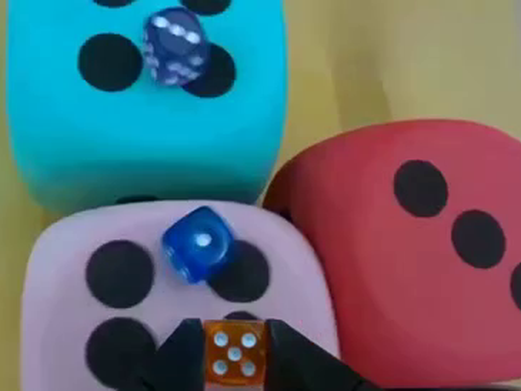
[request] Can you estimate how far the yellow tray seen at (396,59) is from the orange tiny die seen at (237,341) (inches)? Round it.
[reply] ~8in
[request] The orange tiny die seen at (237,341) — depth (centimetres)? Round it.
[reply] ~10cm
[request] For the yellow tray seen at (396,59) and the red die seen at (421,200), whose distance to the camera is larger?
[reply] the yellow tray
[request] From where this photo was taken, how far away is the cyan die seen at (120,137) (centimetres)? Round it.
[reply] ~12cm
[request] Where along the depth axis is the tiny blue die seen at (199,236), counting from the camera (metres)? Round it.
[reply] ~0.11m
